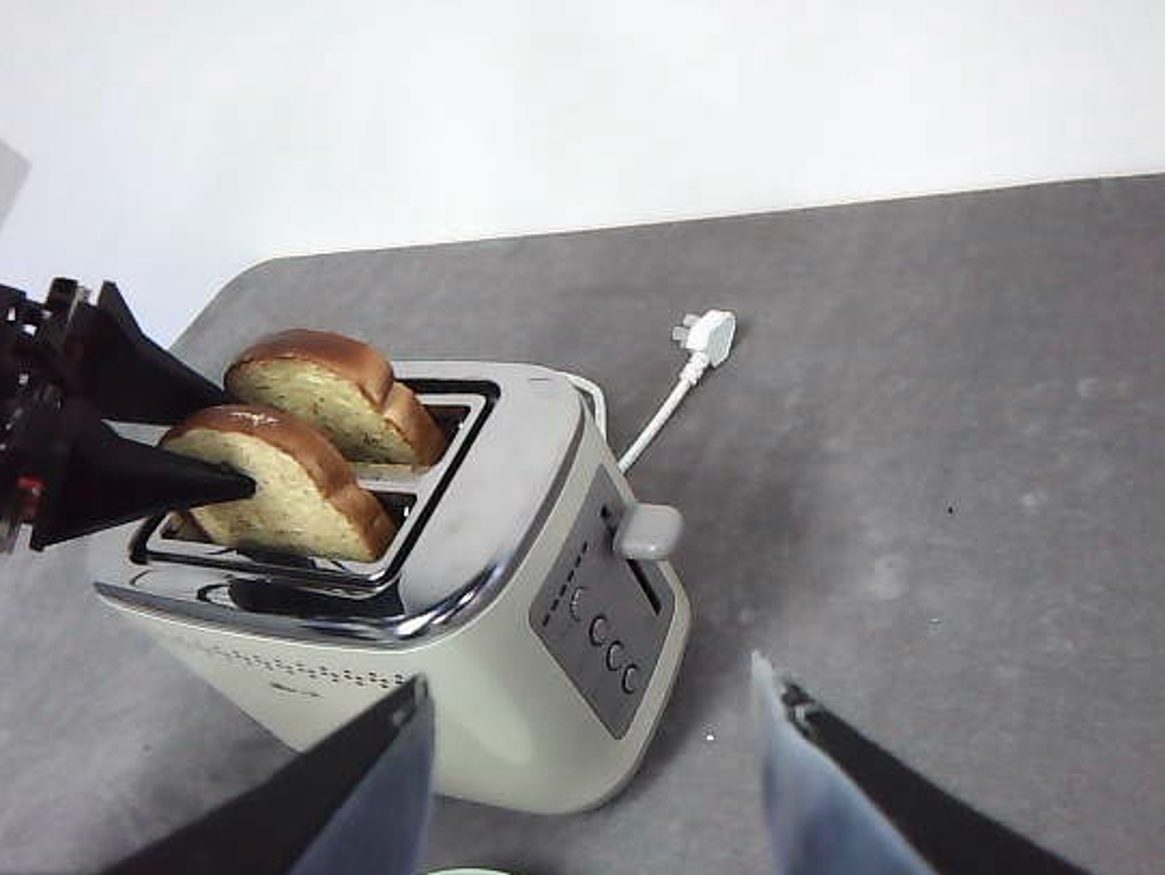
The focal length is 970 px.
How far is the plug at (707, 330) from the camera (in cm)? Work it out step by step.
Actual span: about 3.8 cm
Edge pixels: (686, 315), (730, 346)
Apparent span = sqrt((730 - 686)^2 + (346 - 315)^2) = 54 px
Depth = focal length * actual span / apparent span = 970 * 3.8 / 54 = 68.3 cm
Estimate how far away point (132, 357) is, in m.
0.411
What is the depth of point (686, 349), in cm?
70.7
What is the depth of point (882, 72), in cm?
66.6
